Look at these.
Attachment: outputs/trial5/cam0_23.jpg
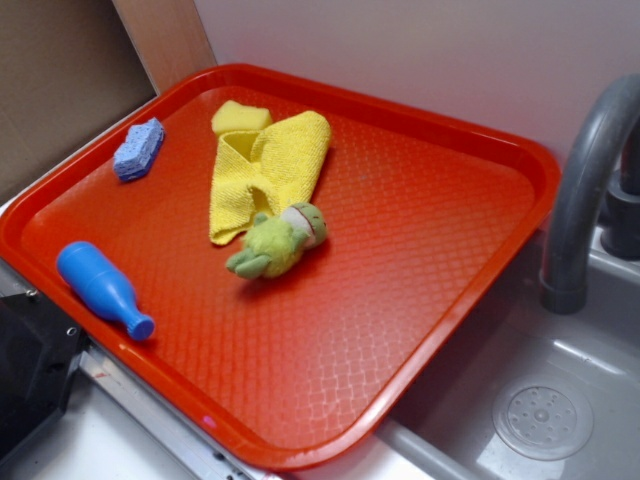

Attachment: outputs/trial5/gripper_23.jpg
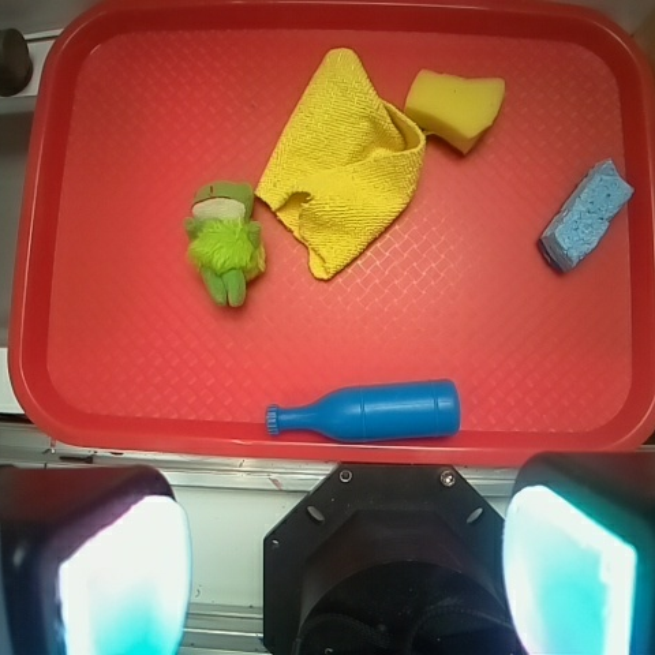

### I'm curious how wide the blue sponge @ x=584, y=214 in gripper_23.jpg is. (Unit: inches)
Best guess: 1.2 inches.

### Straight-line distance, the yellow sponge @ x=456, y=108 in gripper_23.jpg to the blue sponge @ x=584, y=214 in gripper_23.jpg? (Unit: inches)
Roughly 4.0 inches.

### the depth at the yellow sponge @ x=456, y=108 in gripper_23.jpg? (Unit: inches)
The camera is 10.7 inches from the yellow sponge @ x=456, y=108 in gripper_23.jpg.

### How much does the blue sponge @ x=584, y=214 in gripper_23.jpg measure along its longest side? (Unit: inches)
Best guess, 2.7 inches.

